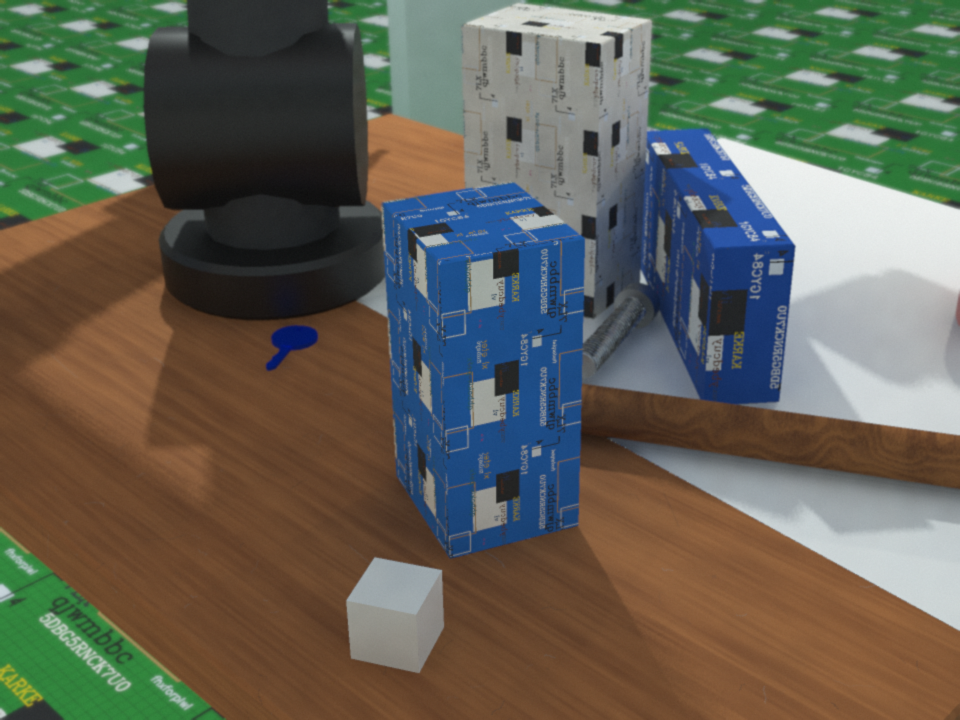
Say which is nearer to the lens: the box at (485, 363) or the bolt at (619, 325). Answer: The box
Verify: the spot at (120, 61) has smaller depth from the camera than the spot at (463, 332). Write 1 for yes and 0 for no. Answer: 0
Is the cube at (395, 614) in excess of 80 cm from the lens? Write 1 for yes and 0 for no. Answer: 0
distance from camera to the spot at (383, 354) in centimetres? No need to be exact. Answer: 74 cm
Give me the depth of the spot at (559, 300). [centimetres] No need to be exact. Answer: 53 cm
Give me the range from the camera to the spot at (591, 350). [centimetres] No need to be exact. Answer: 69 cm
